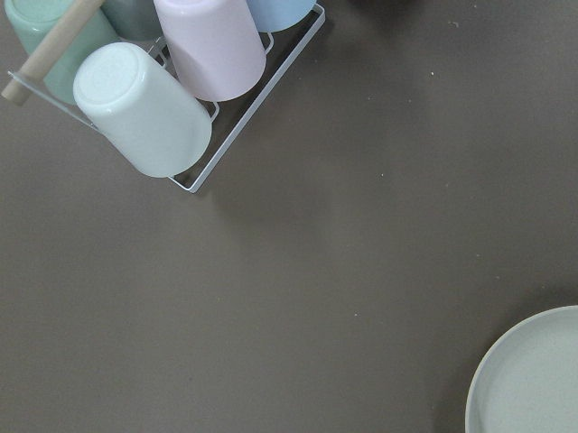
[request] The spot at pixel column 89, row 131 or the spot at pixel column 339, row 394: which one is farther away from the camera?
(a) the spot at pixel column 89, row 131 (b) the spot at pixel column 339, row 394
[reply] (a) the spot at pixel column 89, row 131
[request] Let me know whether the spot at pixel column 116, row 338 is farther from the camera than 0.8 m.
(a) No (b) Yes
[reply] (a) No
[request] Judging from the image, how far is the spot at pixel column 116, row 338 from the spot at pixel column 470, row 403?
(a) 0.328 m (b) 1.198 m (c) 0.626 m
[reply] (a) 0.328 m
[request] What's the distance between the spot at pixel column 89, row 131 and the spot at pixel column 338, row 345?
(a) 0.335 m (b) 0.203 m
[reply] (a) 0.335 m
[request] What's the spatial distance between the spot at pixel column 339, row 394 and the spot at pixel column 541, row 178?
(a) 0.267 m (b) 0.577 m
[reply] (a) 0.267 m
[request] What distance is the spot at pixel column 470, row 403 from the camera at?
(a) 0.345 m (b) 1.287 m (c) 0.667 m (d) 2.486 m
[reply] (a) 0.345 m
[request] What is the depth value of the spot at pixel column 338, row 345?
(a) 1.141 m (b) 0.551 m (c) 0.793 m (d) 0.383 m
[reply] (d) 0.383 m
